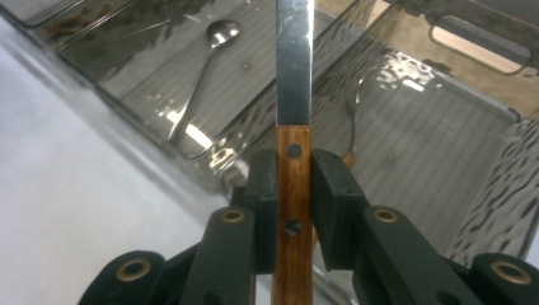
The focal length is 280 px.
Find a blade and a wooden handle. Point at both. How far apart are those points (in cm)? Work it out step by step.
Blade: at (293, 61), depth ≈ 9.0 cm
Wooden handle: at (293, 276), depth ≈ 8.6 cm
Offset across the image ≈ 6.8 cm
Depth offset = 9.0 - 8.6 = 0.4 cm
Straight-line distance = √(offset across the image² + depth offset²) = √(6.8² + 0.4²) = 6.8 cm
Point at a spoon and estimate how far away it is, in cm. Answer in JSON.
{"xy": [223, 29], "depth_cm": 32.0}
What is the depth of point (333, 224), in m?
0.072
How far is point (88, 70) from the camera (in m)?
0.234
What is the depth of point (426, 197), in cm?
23.4
